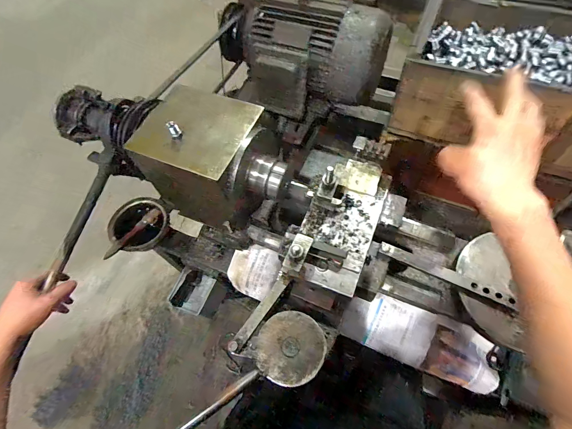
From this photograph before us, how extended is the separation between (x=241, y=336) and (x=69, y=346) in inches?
47.14

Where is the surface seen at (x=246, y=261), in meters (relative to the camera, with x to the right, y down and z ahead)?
(-0.085, 0.103, 0.673)

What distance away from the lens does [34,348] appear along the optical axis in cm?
117.1

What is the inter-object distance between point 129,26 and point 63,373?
1273 mm

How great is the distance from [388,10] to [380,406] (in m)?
1.334

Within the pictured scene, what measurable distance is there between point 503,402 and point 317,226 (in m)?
0.451

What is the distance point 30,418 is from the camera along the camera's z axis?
1.108 metres

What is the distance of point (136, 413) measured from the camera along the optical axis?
3.926ft

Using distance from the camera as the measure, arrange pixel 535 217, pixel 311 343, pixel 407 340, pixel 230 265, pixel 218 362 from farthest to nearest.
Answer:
pixel 218 362 → pixel 230 265 → pixel 407 340 → pixel 311 343 → pixel 535 217

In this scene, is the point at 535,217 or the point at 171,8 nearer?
the point at 535,217

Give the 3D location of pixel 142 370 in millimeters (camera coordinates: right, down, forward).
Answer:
(-594, 646, 1275)

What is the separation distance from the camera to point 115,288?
1385 mm

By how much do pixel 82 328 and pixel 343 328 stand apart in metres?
1.214

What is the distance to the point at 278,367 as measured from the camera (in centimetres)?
43.2

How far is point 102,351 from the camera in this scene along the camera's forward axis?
1287 mm

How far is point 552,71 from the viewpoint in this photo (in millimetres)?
487

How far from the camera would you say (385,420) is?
56.2 cm

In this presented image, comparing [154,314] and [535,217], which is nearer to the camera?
[535,217]

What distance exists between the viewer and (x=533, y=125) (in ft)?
1.044

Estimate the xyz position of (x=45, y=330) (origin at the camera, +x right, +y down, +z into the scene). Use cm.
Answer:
(-92.7, 45.1, 119.4)

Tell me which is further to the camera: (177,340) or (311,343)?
(177,340)

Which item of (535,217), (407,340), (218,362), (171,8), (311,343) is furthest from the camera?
(218,362)

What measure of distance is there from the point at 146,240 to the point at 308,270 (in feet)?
1.412
